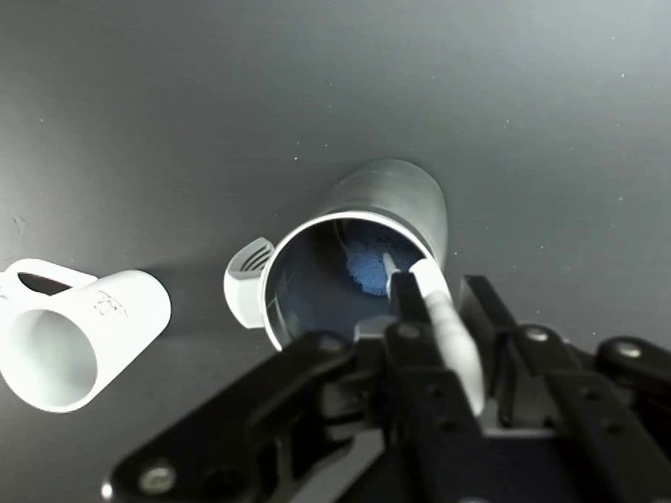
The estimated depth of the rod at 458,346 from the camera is 5.3 in.
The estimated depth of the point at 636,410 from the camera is 4.7 in.
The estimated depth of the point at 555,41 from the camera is 16.1 in.
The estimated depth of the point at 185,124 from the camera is 18.7 in.
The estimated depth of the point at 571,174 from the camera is 16.9 in.
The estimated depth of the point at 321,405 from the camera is 4.6 in.
